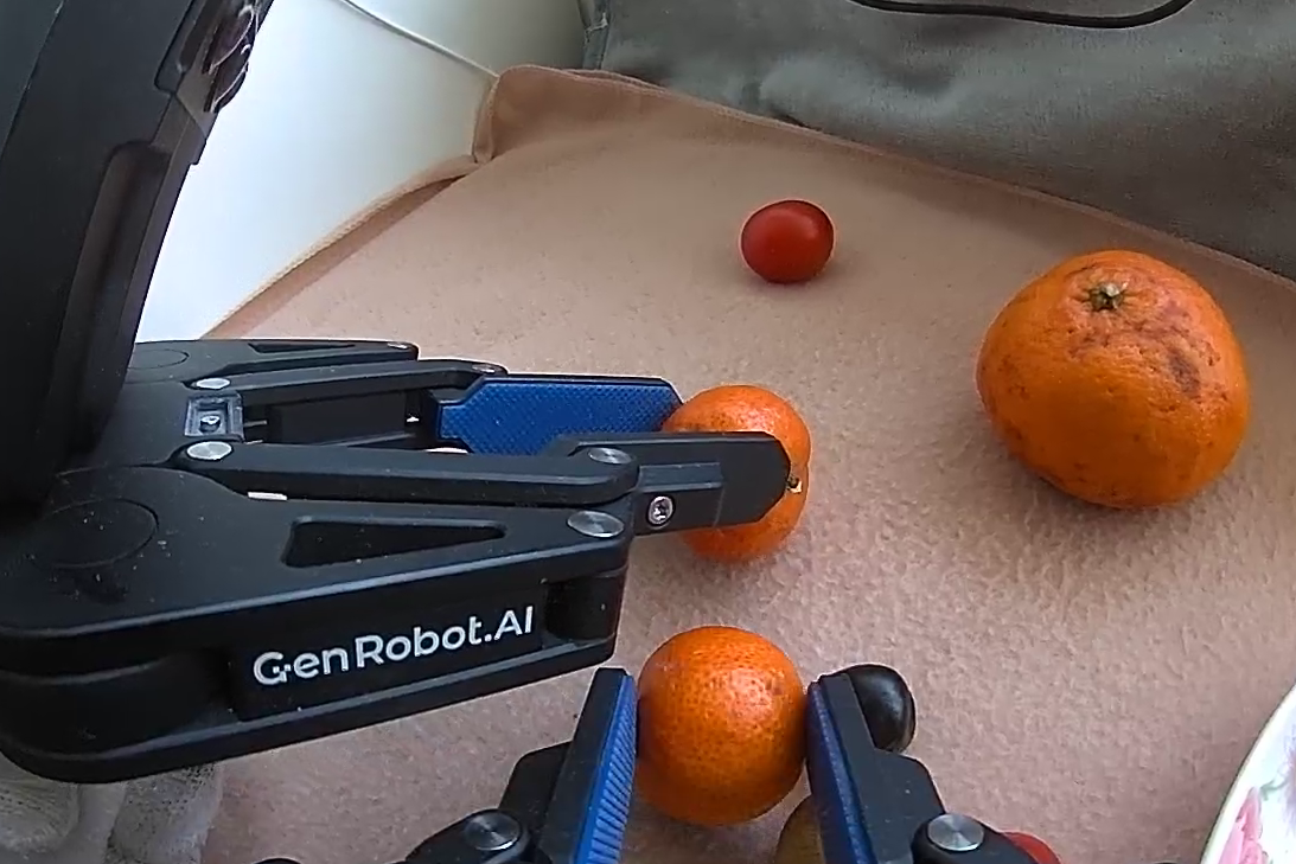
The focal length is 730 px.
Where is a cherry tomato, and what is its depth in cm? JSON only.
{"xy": [790, 234], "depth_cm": 24.3}
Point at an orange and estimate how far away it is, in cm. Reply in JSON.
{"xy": [1112, 378], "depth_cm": 14.4}
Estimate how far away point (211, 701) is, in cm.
5.9
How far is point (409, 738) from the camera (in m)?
0.16
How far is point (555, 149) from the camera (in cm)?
35.9
